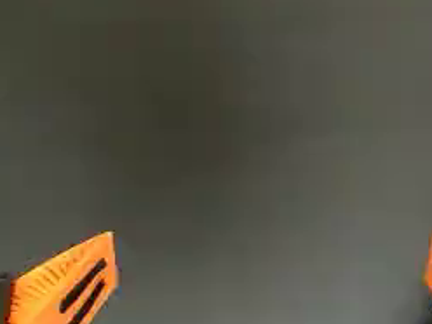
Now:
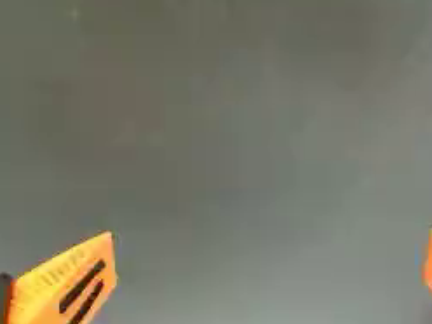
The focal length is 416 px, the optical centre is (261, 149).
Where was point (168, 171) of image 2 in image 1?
[350, 16]
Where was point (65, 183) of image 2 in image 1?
[295, 31]
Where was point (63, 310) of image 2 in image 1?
on the gripper
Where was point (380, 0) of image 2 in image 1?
out of view
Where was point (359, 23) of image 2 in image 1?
out of view
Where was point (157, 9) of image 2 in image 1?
out of view
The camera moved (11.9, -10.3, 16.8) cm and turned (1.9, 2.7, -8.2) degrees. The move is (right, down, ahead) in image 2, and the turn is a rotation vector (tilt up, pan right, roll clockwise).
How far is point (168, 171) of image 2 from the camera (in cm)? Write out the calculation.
In image 1: (350, 16)
Lens distortion: small
Without the rotation = (350, 16) rotated by (-1.9, -2.7, 8.2) degrees = (346, 45)
Parallax in x = 346 - 168 = 178 px
Pixels from centre = 346 - 261 = 85 px
Depth = (focal length · move right - pixels from centre · move ahead) / parallax = (416 · 11.9 - 85 · 16.8) / 178 = (4950.4 - 1428) / 178 = 3522.4 / 178 = 19.8 cm
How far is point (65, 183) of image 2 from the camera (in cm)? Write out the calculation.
In image 1: (295, 31)
Lens distortion: small
Without the rotation = (295, 31) rotated by (-1.9, -2.7, 8.2) degrees = (290, 51)
Parallax in x = 290 - 65 = 225 px
Pixels from centre = 290 - 261 = 29 px
Depth = (focal length · move right - pixels from centre · move ahead) / parallax = (416 · 11.9 - 29 · 16.8) / 225 = (4950.4 - 487.2) / 225 = 4463.2 / 225 = 19.8 cm
